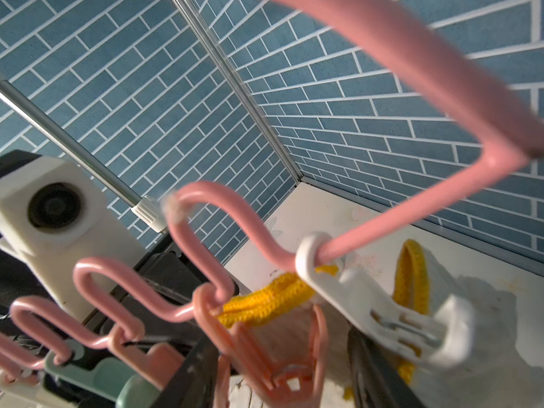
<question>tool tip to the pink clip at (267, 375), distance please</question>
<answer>Close to 0.012 meters.</answer>
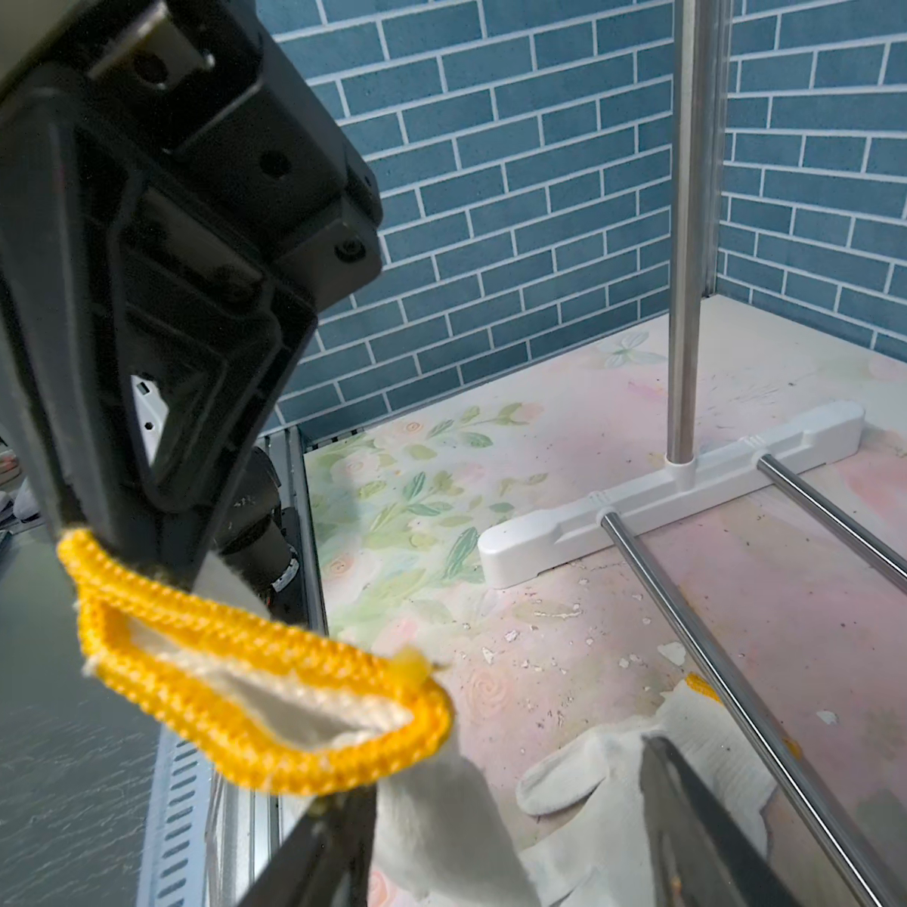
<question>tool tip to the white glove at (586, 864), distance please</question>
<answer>Close to 0.253 meters.</answer>
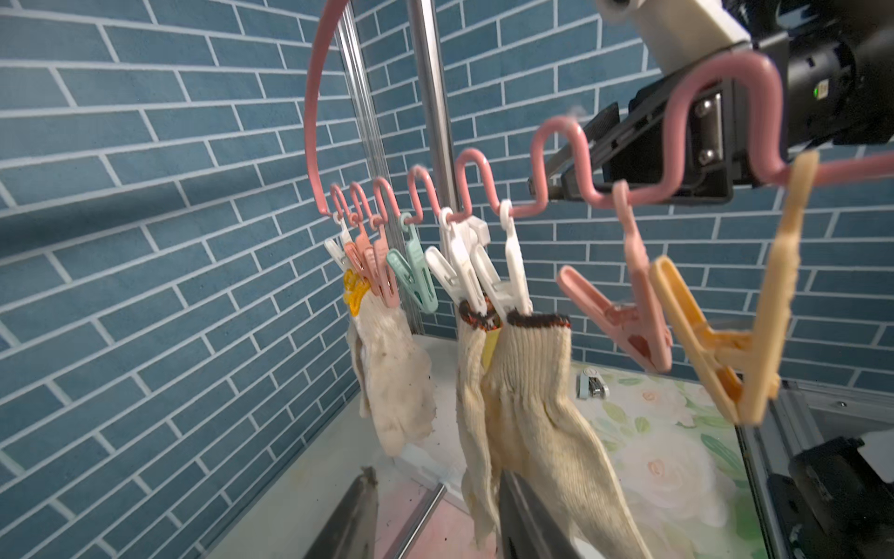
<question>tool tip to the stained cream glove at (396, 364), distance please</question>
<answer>Close to 0.219 meters.</answer>
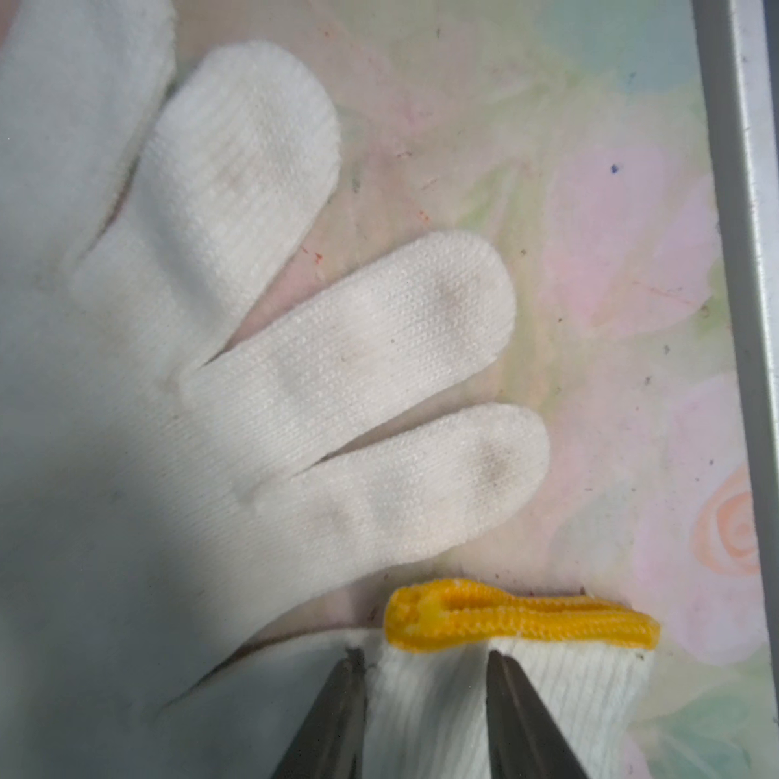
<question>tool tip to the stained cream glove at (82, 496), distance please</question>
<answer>Close to 0.078 meters.</answer>
